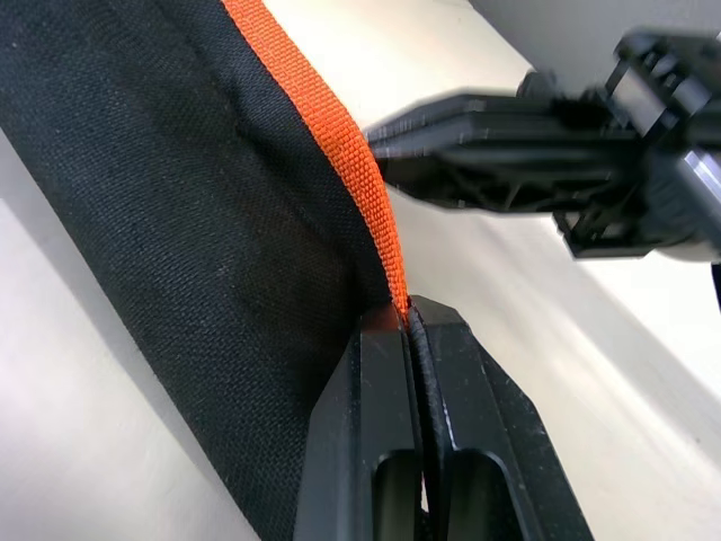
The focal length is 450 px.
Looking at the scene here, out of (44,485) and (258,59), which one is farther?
(258,59)

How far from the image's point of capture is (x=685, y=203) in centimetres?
10.8

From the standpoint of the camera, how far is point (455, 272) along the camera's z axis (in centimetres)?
16.5

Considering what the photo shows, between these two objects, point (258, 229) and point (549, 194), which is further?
point (549, 194)

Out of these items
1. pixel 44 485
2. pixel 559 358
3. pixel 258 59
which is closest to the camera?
pixel 44 485

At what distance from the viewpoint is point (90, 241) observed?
0.300ft

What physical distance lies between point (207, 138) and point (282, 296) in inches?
1.67

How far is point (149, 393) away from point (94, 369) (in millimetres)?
12

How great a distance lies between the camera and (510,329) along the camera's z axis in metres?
0.164

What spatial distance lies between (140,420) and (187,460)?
0.012m

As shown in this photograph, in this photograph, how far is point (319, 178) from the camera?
105mm

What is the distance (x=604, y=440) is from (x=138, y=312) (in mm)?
160

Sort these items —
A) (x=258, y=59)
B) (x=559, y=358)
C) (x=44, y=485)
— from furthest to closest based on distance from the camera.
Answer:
(x=559, y=358)
(x=258, y=59)
(x=44, y=485)

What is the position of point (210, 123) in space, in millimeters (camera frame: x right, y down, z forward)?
(-36, -35, 105)

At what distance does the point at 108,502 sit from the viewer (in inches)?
3.14

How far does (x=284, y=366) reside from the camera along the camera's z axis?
0.281ft

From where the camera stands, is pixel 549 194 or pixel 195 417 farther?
pixel 549 194

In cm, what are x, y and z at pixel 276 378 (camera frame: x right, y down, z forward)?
(-1.6, 2.0, 8.4)

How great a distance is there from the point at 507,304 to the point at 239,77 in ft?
0.402

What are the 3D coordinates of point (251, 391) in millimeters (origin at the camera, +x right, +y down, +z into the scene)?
(-20, 22, 82)

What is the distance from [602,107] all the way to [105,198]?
0.126 metres

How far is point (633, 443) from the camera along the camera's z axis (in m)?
0.170

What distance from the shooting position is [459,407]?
0.200 ft
